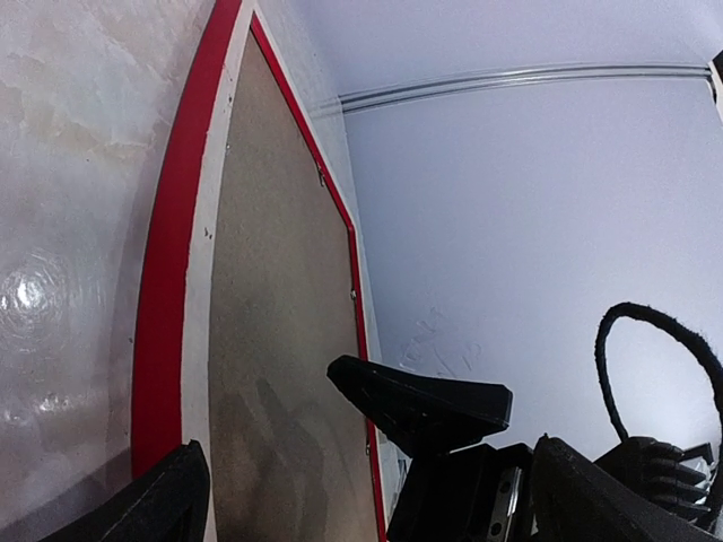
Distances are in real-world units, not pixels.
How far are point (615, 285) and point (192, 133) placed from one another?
2.565 ft

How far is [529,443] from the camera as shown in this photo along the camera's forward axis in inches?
27.00

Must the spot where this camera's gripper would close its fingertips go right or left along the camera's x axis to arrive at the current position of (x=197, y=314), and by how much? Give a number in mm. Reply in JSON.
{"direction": "left", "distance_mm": 54}

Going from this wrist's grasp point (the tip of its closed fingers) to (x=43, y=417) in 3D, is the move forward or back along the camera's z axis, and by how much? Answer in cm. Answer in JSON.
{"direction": "back", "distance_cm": 2.4}

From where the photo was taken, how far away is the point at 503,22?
0.548m

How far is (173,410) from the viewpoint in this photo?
0.332ft

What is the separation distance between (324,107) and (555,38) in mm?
462

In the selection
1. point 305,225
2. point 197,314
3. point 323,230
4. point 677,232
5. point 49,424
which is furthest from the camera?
point 677,232

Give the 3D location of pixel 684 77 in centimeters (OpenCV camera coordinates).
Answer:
(77.9, -47.2, 66.2)

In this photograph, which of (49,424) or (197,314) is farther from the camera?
(197,314)

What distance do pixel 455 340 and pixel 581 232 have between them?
326 millimetres

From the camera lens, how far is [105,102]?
10.7 centimetres

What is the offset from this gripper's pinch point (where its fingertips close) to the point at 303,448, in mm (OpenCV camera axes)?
(-34, 48, 113)

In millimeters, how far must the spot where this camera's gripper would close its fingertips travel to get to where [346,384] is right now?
74

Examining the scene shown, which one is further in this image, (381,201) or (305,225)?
(381,201)

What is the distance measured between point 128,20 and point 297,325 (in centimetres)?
19.0

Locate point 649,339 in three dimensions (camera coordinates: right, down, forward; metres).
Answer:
(0.576, 0.136, 0.652)

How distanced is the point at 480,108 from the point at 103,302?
79.0 centimetres

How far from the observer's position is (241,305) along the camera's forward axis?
0.171 metres

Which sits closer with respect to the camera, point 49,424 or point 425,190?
point 49,424

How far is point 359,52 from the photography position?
0.616 metres

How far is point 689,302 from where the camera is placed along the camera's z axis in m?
0.649

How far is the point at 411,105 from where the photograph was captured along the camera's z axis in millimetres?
760

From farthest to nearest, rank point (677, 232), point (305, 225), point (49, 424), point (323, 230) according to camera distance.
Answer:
1. point (677, 232)
2. point (323, 230)
3. point (305, 225)
4. point (49, 424)

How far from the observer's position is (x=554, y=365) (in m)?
0.688

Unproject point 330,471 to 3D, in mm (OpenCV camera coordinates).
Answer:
(-21, 133, 243)

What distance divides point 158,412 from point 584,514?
0.114m
